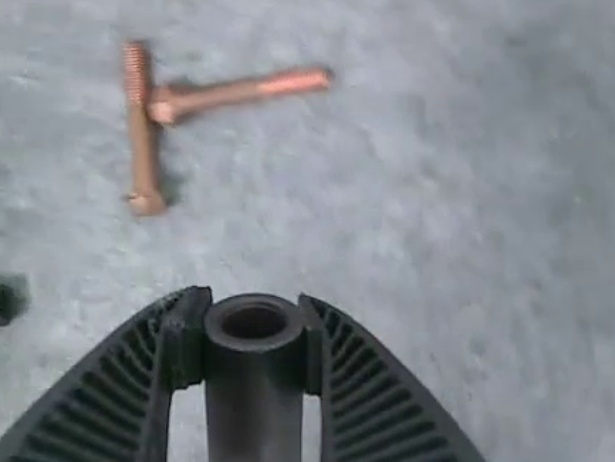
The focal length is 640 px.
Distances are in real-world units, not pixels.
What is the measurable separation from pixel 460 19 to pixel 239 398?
21.2cm

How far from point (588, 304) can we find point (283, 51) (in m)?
0.17

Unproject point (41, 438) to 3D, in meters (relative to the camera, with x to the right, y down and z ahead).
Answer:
(-0.036, 0.028, 0.088)

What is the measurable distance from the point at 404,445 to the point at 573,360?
0.22 meters

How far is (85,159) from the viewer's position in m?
0.28

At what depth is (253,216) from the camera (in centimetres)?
28.0

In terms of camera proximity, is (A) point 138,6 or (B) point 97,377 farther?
(A) point 138,6

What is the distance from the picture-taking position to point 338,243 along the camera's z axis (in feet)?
0.92

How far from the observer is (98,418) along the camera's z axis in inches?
3.65

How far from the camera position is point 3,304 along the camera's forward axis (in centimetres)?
27.1

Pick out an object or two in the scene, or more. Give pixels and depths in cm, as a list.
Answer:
- black sleeve [253, 421]: 12.4 cm

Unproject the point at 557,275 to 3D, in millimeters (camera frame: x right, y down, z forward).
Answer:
(109, 19, 283)

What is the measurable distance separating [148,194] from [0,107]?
0.08 m

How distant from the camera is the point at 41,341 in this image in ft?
0.92

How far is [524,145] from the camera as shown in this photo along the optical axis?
0.916ft

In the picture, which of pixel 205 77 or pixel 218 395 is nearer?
pixel 218 395

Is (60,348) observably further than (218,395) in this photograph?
Yes

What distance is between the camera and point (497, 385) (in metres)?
0.29
